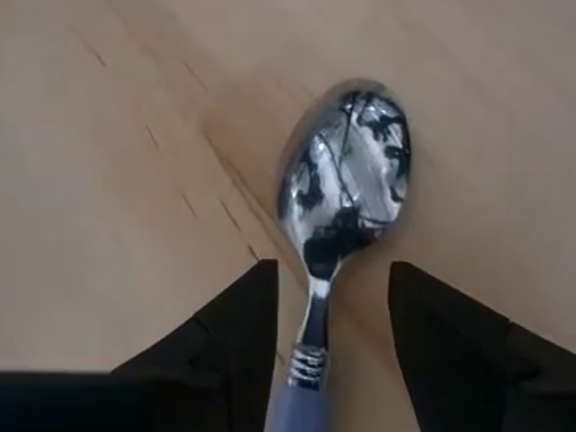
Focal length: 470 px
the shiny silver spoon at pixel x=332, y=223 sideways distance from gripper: left: 0.2 centimetres
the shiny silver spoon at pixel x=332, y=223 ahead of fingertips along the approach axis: 0.8 centimetres
